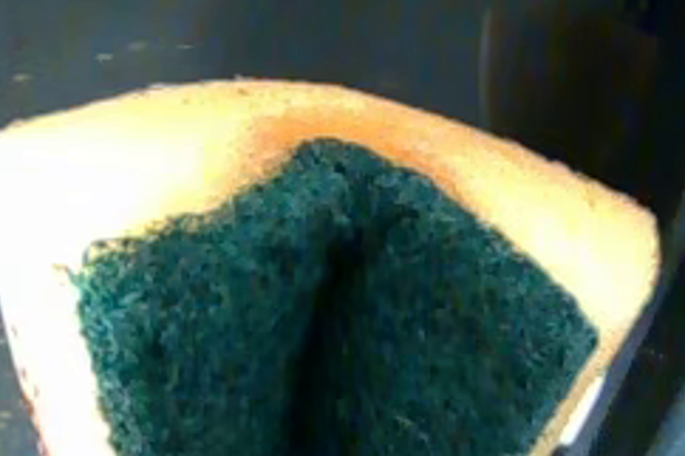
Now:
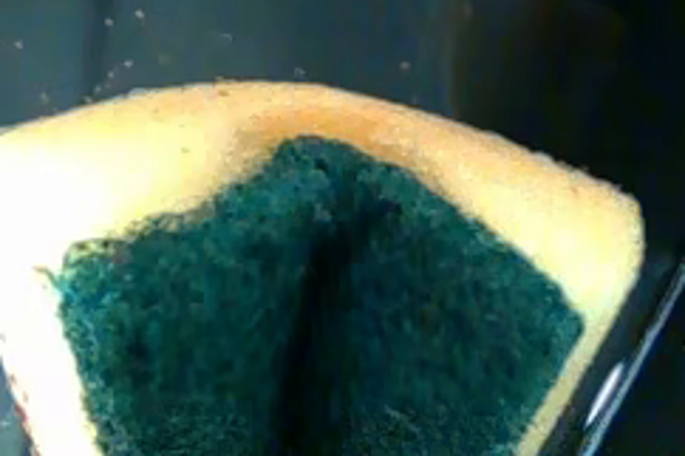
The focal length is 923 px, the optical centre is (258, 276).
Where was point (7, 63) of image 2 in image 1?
[22, 96]
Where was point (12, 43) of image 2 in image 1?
[19, 78]
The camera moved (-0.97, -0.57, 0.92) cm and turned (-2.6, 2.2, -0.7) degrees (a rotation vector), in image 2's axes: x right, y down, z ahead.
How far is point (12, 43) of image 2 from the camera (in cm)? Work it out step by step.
Same point in image 1: (19, 78)
Lens distortion: small
Without the rotation = (19, 78) rotated by (2.6, -2.2, 0.7) degrees = (-19, 28)
Shift in x = -19 - 12 = -31 px
Pixels from centre = -19 - 258 = -277 px
Depth = (focal length * move right - pixels from centre * move ahead) / shift = (923 * (-0.97) - (-277) * 0.92) / (-31) = (-895.31 - (-254.84)) / (-31) = -640.47 / (-31) = 20.7 cm
